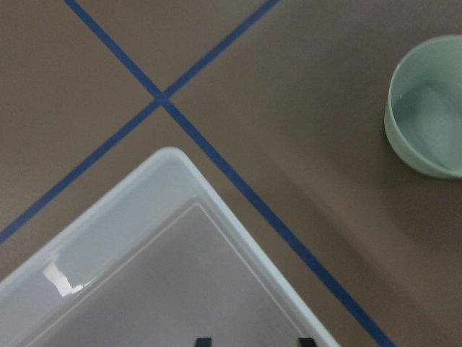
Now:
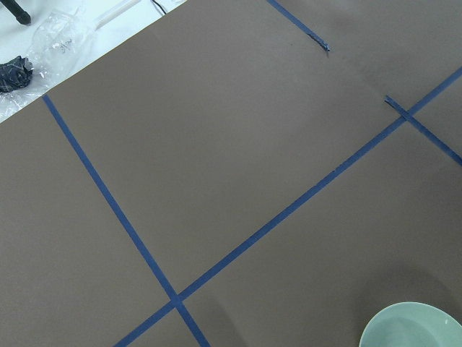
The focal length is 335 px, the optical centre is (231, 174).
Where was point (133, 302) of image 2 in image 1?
[110, 105]
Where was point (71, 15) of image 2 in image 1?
out of view
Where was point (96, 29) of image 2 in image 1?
out of view
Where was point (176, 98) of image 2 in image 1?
out of view
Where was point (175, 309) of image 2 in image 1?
[160, 107]
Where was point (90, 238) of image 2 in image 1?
[51, 46]
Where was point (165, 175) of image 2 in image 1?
out of view
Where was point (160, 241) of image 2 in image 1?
[136, 39]
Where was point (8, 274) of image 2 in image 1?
out of view
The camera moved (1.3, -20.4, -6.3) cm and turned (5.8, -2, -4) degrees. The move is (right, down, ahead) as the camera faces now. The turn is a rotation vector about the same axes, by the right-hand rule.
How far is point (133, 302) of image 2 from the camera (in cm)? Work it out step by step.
Same point in image 1: (110, 105)
Lens distortion: small
With the camera's turn undone = (110, 105) rotated by (-5.8, 2, 4) degrees = (129, 133)
Shift in y = 133 - 302 = -169 px
Pixels from centre = 133 - 174 = -41 px
Depth = (focal length · move down - pixels from centre · move ahead) / shift = (335 · (-20.4) - (-41) · (-6.3)) / (-169) = (-6834 - 258.3) / (-169) = -7092.3 / (-169) = 42.0 cm
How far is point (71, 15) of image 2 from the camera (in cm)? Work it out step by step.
Same point in image 1: out of view, so can't triangulate
Depth by eye ≈ 70.9 cm
